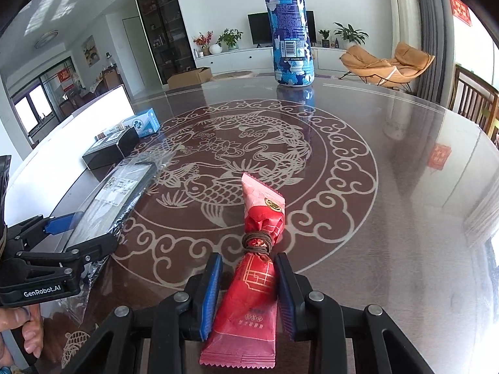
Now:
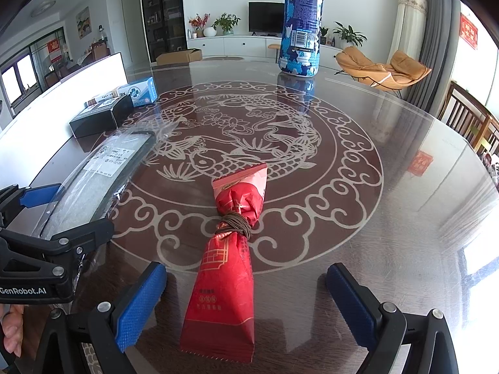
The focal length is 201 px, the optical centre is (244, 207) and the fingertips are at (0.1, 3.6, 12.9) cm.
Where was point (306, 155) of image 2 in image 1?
[293, 171]
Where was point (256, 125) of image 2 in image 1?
[247, 145]
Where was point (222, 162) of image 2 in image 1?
[212, 187]
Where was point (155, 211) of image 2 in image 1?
[153, 236]
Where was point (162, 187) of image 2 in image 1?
[159, 214]
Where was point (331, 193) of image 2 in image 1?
[316, 208]
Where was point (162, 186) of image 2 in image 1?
[160, 213]
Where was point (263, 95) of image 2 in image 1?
[257, 113]
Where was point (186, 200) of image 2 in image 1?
[179, 225]
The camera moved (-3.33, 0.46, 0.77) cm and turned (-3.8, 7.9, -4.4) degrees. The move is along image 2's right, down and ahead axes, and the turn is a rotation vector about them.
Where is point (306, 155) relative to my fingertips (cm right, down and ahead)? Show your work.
In image 1: (293, 171)
Lens distortion: small
With the camera's turn undone = (293, 171) rotated by (3.8, -7.9, 4.4) degrees = (268, 161)
Parallax in x = 268 - 306 = -38 px
Pixels from centre = 268 - 244 = 24 px
Depth = (focal length · move right - pixels from centre · move ahead) / parallax = (201 · (-3.33) - 24 · 0.77) / (-38) = (-669.33 - 18.48) / (-38) = -687.81 / (-38) = 18.1 cm
Right of the camera ≈ 6.0 cm
Down from the camera ≈ -4.9 cm
Offset = (right, down, depth) - fingertips = (6.0, -4.9, 18.1) - (0.1, 3.6, 12.9) = (5.9, -8.5, 5.2) cm
Between the fingers? no
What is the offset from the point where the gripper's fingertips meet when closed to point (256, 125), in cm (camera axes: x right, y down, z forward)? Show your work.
In image 1: (247, 145)
Lens distortion: small
With the camera's turn undone = (247, 145) rotated by (3.8, -7.9, 4.4) degrees = (224, 129)
Parallax in x = 224 - 256 = -32 px
Pixels from centre = 224 - 244 = -20 px
Depth = (focal length · move right - pixels from centre · move ahead) / parallax = (201 · (-3.33) - (-20) · 0.77) / (-32) = (-669.33 - (-15.4)) / (-32) = -653.93 / (-32) = 20.4 cm
Right of the camera ≈ 1.4 cm
Down from the camera ≈ -8.9 cm
Offset = (right, down, depth) - fingertips = (1.4, -8.9, 20.4) - (0.1, 3.6, 12.9) = (1.3, -12.5, 7.5) cm
Between the fingers? no
